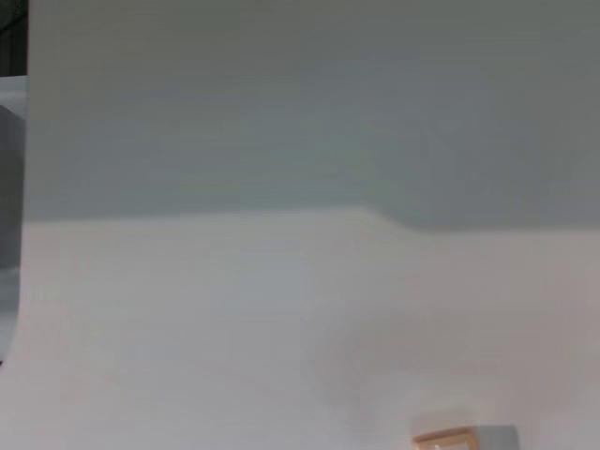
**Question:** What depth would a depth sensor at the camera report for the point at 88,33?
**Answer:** 10.0in

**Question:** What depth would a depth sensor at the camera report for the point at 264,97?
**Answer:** 9.6in

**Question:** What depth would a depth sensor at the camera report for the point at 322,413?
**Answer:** 8.7in

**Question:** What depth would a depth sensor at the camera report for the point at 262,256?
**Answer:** 9.1in

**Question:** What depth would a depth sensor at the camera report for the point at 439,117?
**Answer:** 9.3in

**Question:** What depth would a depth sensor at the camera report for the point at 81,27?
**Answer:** 10.0in

